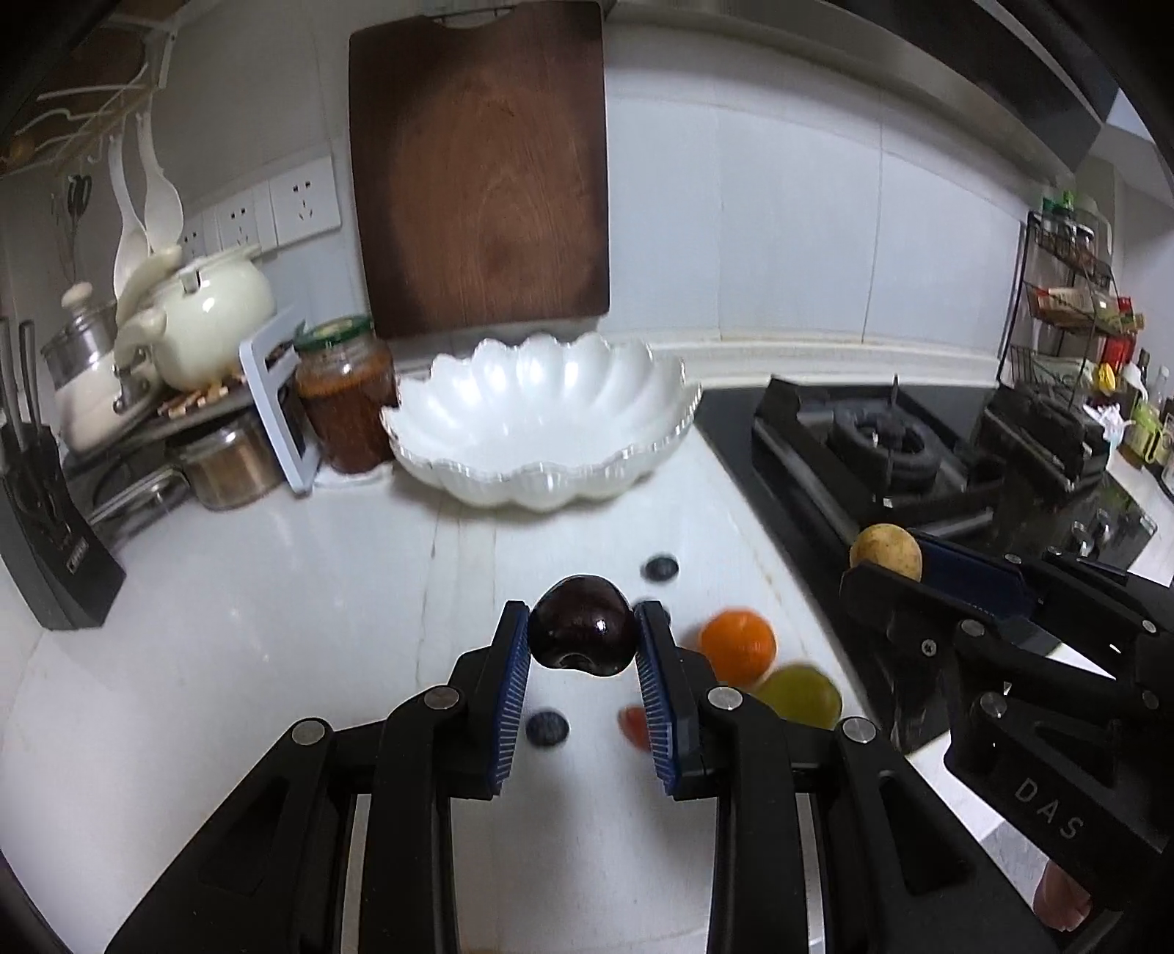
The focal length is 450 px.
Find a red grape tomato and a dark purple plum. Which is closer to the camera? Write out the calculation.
Red grape tomato: at (632, 723), depth ≈ 21.1 cm
Dark purple plum: at (584, 635), depth ≈ 10.8 cm
Comparison: 10.8 < 21.1
Closer to the camera: dark purple plum
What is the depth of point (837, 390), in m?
0.416
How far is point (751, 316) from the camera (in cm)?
53.2
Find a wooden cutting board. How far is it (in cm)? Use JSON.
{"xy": [481, 169], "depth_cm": 36.1}
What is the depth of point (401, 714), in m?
0.071
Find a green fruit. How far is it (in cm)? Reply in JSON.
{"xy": [800, 696], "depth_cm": 17.9}
